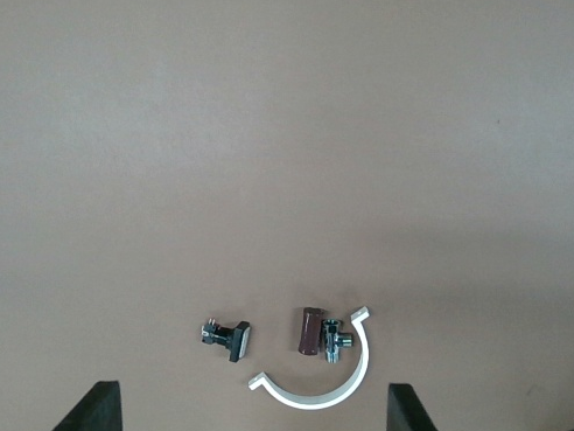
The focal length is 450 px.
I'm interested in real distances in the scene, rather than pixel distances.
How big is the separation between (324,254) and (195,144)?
23.1 centimetres

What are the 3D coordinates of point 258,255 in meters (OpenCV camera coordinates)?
(-0.040, 0.056, 0.628)

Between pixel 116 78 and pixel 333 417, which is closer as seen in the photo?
pixel 116 78

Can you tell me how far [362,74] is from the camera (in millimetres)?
600

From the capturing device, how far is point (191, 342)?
2.108 feet

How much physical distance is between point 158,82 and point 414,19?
34.4 centimetres

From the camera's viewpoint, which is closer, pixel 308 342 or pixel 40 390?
pixel 308 342

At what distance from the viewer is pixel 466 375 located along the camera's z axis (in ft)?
2.095

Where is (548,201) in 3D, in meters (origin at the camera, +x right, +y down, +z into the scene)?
(0.353, -0.019, 0.612)

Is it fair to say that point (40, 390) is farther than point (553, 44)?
Yes

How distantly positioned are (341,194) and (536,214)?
266mm

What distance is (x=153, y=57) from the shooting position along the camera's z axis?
60.4 centimetres

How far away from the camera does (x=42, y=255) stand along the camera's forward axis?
2.080 ft

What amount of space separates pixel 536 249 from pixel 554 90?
0.690 ft

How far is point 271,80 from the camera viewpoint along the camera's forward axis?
603mm

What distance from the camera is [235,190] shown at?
619 mm

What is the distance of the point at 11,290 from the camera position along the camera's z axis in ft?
2.100

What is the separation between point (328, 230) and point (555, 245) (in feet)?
1.025

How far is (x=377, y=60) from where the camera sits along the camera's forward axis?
0.598 m

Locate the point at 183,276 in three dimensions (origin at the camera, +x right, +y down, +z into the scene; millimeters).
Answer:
(-146, 86, 633)

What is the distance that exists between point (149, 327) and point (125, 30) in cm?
40.6
